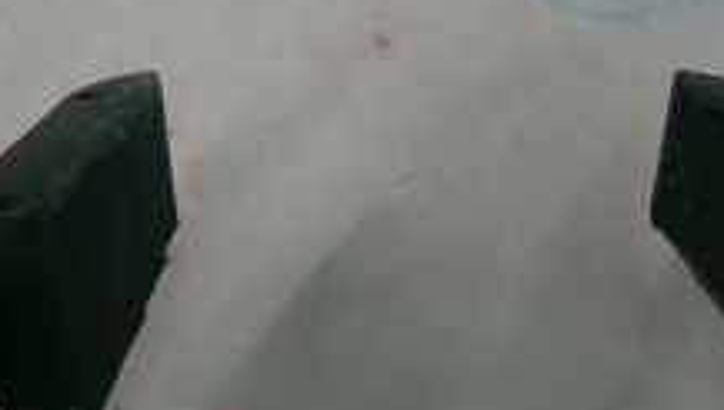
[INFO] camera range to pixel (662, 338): 4.1 inches
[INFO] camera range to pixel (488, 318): 4.4 inches
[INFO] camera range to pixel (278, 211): 4.9 inches
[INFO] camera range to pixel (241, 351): 4.6 inches
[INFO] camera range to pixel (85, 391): 3.2 inches
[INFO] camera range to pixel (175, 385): 4.6 inches
